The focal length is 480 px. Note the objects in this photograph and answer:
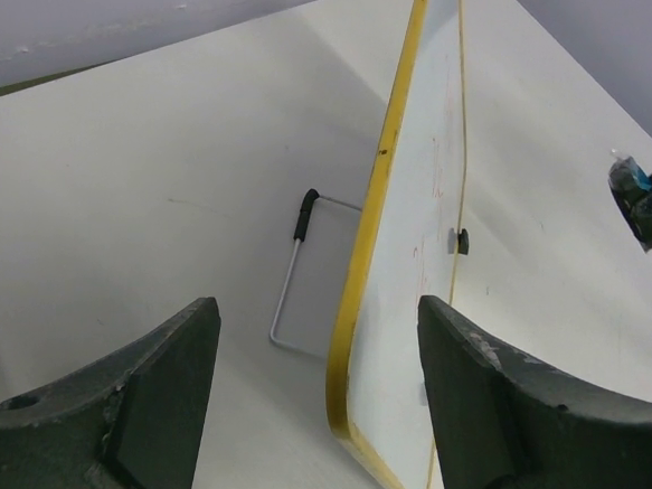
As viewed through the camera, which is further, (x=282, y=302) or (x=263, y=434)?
(x=282, y=302)

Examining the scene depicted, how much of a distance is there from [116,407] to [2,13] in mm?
385

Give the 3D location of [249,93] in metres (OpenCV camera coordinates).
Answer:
(-0.078, -0.154, 0.492)

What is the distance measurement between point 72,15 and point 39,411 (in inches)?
16.39

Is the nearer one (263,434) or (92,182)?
(263,434)

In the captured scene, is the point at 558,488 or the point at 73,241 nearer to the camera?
the point at 558,488

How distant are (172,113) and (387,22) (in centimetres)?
33.8

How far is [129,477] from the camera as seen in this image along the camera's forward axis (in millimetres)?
79

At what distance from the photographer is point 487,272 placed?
1.646ft

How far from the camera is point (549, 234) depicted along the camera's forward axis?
0.57m

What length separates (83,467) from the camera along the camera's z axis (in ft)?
0.21

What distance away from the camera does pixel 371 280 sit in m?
0.16

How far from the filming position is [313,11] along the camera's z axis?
23.11 inches

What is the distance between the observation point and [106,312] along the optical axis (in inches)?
13.67

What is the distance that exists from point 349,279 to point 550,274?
0.46 m

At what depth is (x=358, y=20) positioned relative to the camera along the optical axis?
612mm

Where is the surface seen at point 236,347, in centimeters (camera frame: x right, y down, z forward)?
(-6.9, 7.9, 37.1)

